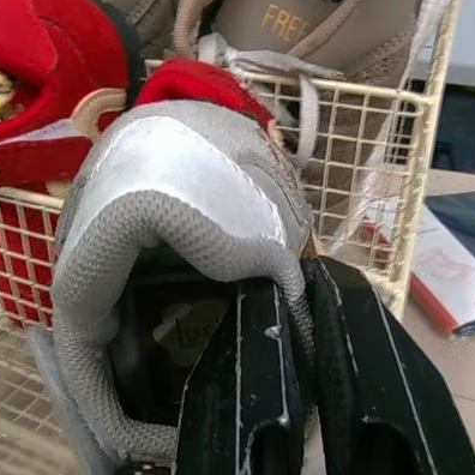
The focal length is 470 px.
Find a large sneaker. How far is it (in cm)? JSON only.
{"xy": [185, 205], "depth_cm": 6.9}
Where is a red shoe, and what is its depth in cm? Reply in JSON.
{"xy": [41, 55], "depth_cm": 15.8}
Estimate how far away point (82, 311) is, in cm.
7.7
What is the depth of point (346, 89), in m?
0.191
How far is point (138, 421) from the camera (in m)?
0.090
